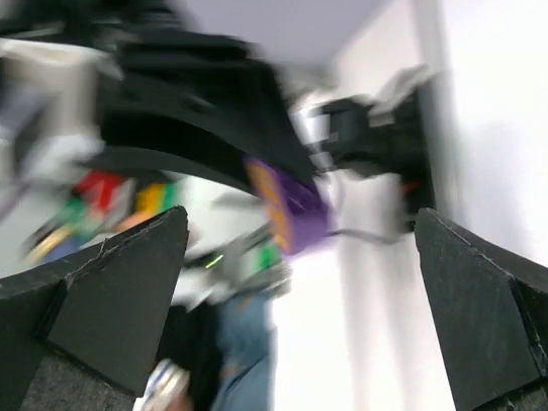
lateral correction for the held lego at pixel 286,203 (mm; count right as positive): -10
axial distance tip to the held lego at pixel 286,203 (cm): 5
